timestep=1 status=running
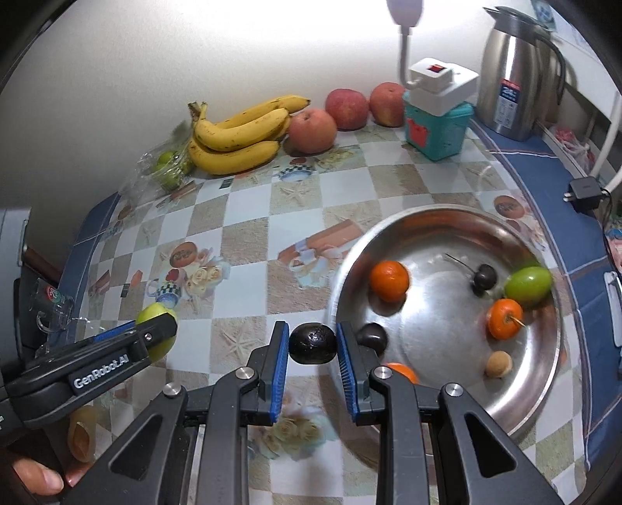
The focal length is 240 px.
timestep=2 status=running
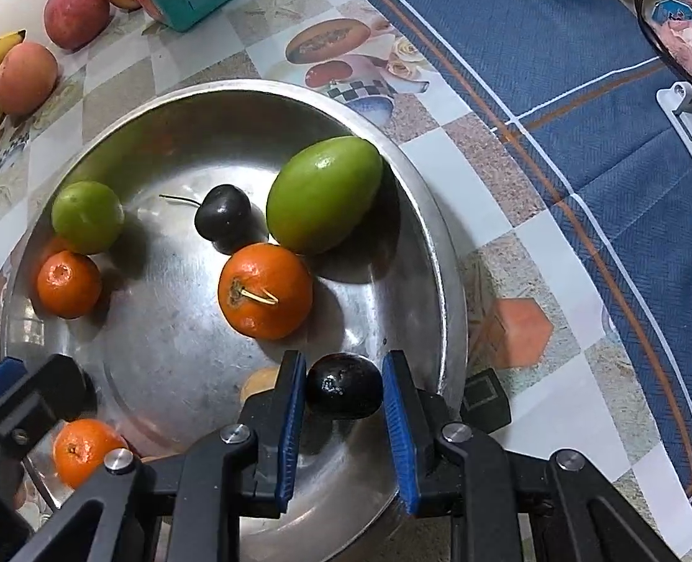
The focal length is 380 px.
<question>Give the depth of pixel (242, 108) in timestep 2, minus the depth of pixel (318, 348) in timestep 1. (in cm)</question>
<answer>5 cm.</answer>
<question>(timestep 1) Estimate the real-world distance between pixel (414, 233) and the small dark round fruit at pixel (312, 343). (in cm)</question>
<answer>~16 cm.</answer>
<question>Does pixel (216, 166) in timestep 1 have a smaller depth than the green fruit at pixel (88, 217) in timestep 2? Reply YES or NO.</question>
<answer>NO.</answer>
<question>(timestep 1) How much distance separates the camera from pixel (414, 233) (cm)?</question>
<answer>~22 cm.</answer>
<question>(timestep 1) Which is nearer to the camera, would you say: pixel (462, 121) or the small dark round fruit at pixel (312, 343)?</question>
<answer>The small dark round fruit at pixel (312, 343).</answer>
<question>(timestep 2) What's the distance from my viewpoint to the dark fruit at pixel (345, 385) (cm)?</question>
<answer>~12 cm.</answer>
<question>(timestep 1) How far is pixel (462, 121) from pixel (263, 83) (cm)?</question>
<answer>~34 cm.</answer>
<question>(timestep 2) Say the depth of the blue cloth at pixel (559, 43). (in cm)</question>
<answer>~18 cm.</answer>
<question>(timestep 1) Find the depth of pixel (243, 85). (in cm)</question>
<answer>~34 cm.</answer>
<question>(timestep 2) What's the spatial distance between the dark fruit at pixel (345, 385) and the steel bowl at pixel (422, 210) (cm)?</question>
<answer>~6 cm.</answer>
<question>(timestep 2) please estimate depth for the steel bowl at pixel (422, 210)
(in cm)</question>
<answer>~13 cm.</answer>
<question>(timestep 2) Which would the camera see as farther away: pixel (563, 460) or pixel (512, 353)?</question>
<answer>Pixel (512, 353).</answer>
